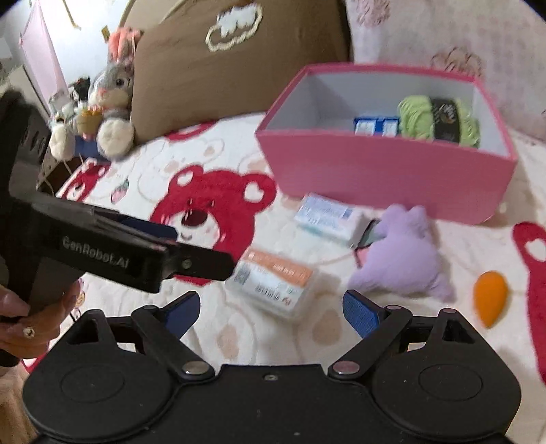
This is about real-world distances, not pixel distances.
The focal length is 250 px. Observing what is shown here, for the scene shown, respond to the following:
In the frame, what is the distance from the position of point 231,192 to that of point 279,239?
5.03 inches

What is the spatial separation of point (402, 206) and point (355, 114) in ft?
0.719

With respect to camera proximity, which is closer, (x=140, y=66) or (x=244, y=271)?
(x=244, y=271)

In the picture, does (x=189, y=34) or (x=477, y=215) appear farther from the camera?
(x=189, y=34)

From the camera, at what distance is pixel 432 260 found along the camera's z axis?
19.7cm

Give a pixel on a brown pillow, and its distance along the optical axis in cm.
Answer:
(238, 61), 41.3 cm

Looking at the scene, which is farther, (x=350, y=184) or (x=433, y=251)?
(x=350, y=184)

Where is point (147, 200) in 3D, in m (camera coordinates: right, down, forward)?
(-0.241, -0.069, 0.456)

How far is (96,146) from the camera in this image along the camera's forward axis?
61.7 cm

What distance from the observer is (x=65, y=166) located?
94.6 centimetres

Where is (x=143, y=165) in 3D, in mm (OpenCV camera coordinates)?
(-316, -175, 562)

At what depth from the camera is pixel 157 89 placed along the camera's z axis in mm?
525

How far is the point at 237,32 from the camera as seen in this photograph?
37.3cm

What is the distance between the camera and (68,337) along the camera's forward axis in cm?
6.0

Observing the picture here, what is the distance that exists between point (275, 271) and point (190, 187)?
10.26 inches

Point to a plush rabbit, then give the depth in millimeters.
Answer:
(113, 102), 594 millimeters

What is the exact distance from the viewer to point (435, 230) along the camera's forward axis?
243 millimetres

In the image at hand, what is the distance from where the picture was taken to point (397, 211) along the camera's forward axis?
9.67 inches

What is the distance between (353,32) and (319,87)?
13.3 centimetres
